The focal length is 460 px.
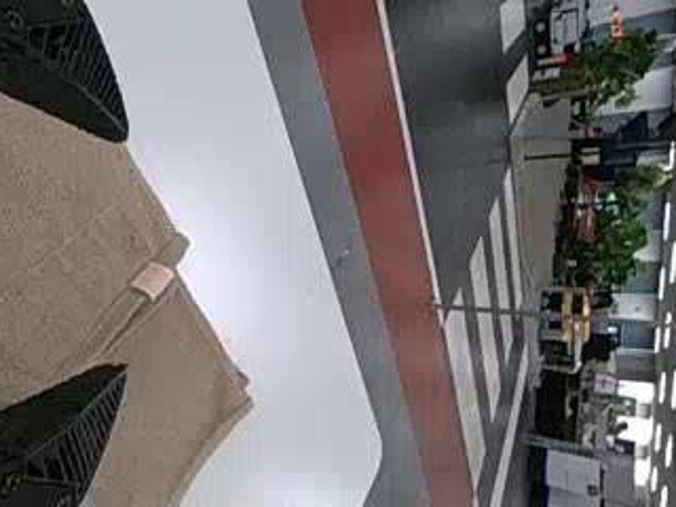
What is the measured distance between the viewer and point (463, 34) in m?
4.22

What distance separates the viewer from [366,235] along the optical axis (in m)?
2.68

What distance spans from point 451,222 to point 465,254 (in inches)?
20.05

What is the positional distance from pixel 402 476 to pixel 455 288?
1599 mm

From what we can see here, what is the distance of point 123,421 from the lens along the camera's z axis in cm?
34.2

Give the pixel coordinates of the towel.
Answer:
(28, 233)

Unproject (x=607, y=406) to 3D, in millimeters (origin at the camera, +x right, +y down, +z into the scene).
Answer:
(4449, 2540, 7850)

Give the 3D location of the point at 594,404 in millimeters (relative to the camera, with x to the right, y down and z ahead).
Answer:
(4224, 2496, 7810)

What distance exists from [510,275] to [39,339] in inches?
242.56

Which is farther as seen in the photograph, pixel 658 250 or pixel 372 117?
pixel 658 250

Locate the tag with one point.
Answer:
(153, 282)

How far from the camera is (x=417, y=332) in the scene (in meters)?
3.37

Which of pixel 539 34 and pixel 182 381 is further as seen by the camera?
pixel 539 34

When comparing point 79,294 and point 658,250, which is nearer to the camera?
point 79,294

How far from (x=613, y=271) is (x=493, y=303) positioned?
5.29m

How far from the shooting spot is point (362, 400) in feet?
2.35

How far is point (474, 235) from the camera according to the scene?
14.926 feet

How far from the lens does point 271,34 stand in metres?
1.86

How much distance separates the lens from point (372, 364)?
2.79m
